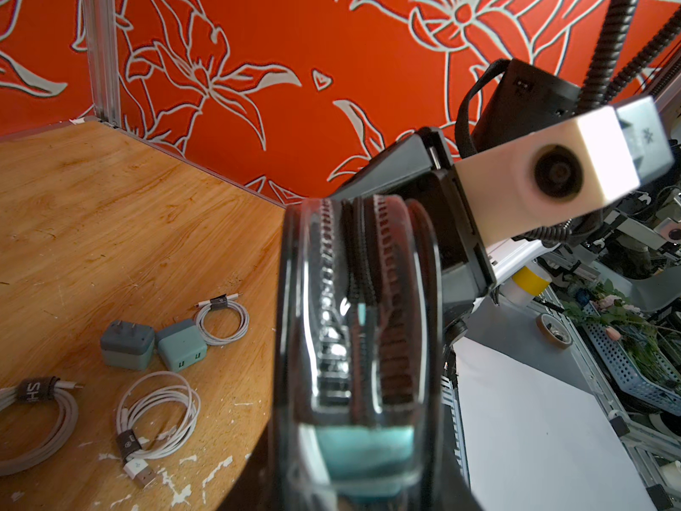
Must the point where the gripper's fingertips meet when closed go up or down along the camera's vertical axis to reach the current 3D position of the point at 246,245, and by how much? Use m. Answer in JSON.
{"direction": "up", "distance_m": 0.066}

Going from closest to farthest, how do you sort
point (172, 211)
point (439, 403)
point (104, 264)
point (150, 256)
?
1. point (439, 403)
2. point (104, 264)
3. point (150, 256)
4. point (172, 211)

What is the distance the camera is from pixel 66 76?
588 mm

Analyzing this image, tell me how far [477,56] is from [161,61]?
2.123ft

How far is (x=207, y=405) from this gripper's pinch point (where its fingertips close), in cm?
30.5

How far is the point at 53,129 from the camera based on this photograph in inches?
22.30

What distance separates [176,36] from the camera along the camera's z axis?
591mm

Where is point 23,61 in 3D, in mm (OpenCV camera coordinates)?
(-540, -311, 517)

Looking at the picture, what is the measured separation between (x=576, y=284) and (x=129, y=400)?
1.484 m

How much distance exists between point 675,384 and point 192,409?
4.529 feet

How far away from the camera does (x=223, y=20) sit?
56.1cm

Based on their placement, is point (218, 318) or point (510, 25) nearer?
point (218, 318)

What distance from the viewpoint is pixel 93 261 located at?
1.345 feet

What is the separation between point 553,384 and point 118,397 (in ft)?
2.383

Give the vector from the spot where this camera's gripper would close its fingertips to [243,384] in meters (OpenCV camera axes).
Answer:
(-0.124, 0.100, 0.268)

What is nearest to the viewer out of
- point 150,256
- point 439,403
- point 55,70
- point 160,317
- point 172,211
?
point 439,403

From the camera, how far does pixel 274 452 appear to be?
0.061m

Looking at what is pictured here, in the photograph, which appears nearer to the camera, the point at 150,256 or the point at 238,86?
the point at 150,256

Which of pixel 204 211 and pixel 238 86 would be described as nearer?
pixel 204 211

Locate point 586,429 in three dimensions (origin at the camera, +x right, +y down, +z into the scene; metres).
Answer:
(0.463, 0.304, 0.515)

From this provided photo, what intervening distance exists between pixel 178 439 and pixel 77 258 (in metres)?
0.273

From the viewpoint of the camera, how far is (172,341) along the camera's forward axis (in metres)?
0.345

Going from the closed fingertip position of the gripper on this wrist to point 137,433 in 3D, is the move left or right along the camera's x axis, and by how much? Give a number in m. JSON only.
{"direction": "left", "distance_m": 0.204}

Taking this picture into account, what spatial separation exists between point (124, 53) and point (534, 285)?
107.2cm

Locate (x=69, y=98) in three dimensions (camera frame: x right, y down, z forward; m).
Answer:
(-0.549, -0.300, 0.611)

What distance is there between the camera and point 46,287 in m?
0.366

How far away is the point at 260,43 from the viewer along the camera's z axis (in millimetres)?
569
